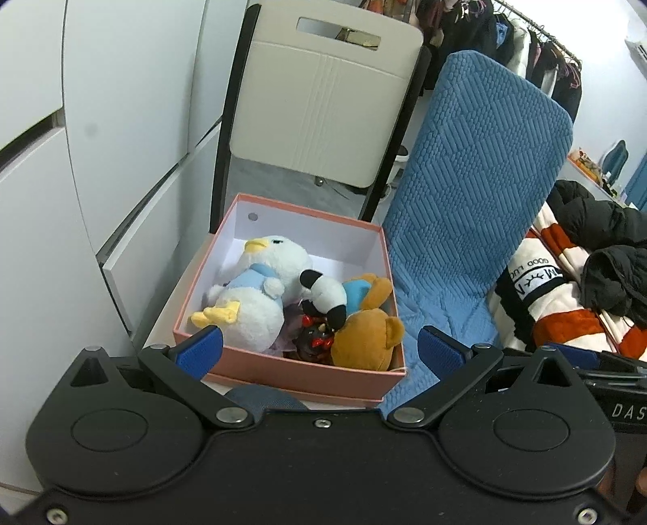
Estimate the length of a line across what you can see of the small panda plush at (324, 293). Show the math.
True span ≈ 6.9 cm
Edges: (312, 317), (333, 278)
Span in the image = √((333 − 312)² + (317 − 278)²) = 44 px
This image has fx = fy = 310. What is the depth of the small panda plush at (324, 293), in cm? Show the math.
Distance = focal length × true span ÷ span in the image = 310 × 6.9 ÷ 44 = 48.6 cm
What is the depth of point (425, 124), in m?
0.54
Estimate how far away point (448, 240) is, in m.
0.67
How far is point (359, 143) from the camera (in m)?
0.59
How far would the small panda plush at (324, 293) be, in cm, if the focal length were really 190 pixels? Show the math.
Distance = focal length × true span ÷ span in the image = 190 × 6.9 ÷ 44 = 29.8 cm
